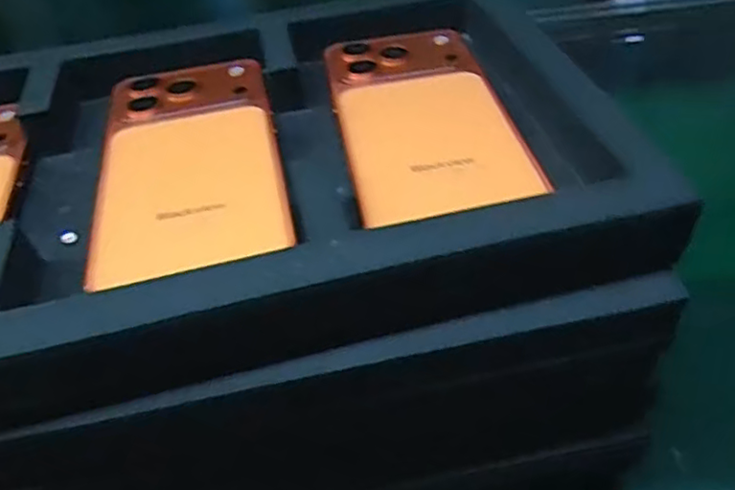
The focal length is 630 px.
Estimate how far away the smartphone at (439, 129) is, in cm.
28.9
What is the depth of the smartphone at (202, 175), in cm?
27.7
